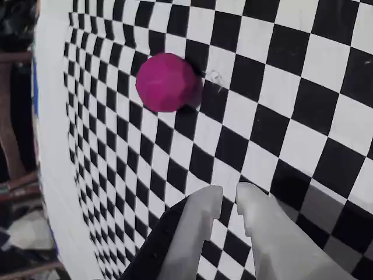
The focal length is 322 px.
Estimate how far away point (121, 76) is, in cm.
25.1
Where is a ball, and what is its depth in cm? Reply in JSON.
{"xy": [168, 81], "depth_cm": 16.5}
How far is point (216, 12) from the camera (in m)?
0.163
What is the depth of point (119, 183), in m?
0.292
